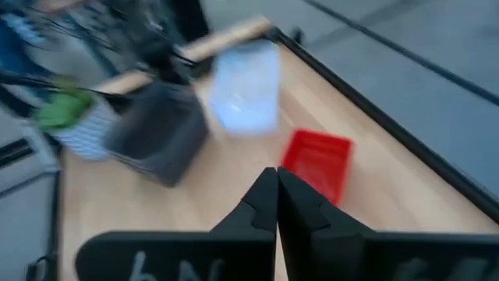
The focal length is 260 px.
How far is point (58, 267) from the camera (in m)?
0.509
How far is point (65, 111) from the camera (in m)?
0.567
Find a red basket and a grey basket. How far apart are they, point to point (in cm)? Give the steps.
Red basket: pixel (317, 155), depth ≈ 52.7 cm
Grey basket: pixel (154, 140), depth ≈ 61.6 cm
Offset across the image ≈ 37.0 cm
Depth offset = 61.6 - 52.7 = 8.9 cm
Distance = √(offset across the image² + depth offset²) = √(37.0² + 8.9²) = 38.1 cm
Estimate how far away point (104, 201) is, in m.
0.583
